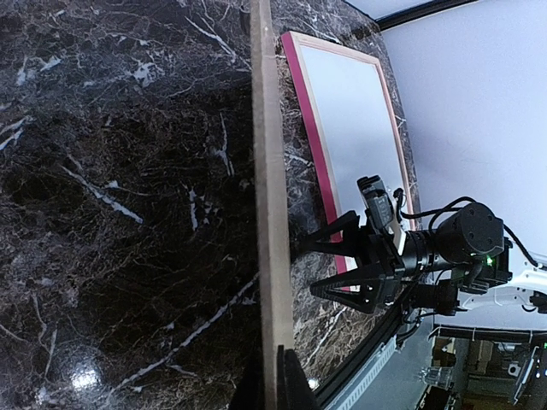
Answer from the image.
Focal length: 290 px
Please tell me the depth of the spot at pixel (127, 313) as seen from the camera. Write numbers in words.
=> twenty-two centimetres
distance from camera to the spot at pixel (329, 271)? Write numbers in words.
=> forty-two centimetres
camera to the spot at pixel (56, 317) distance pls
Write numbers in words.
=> eighteen centimetres
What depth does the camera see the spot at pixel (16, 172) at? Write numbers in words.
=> seventeen centimetres
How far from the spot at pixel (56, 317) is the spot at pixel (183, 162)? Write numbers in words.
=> eighteen centimetres
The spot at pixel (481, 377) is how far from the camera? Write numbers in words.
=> three hundred eighty-seven centimetres
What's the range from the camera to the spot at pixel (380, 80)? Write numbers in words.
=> sixty-one centimetres
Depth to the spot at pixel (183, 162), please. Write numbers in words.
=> twenty-seven centimetres
